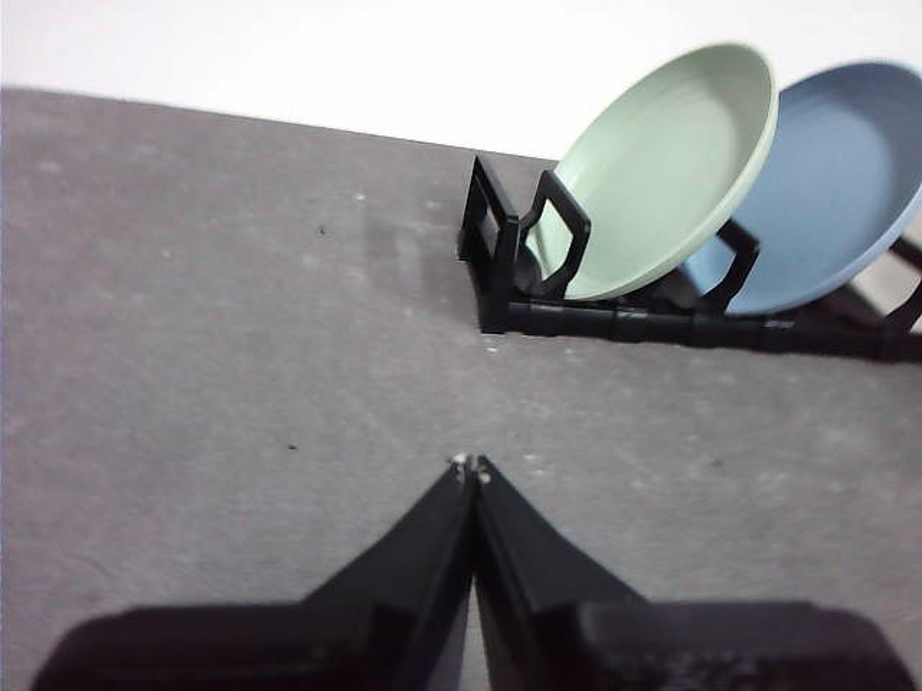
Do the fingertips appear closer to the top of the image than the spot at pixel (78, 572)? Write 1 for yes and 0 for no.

1.

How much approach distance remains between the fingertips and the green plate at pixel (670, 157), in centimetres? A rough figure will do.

~37 centimetres.

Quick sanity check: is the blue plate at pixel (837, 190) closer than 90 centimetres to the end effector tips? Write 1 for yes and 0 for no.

1

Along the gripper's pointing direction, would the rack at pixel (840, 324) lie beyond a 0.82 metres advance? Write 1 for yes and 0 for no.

0

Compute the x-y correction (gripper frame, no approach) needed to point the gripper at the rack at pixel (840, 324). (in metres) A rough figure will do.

Right 0.27 metres, down 0.08 metres.

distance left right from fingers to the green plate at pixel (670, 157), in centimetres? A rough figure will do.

Right 14 centimetres.

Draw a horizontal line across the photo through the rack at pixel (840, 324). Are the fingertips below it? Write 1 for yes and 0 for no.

1.

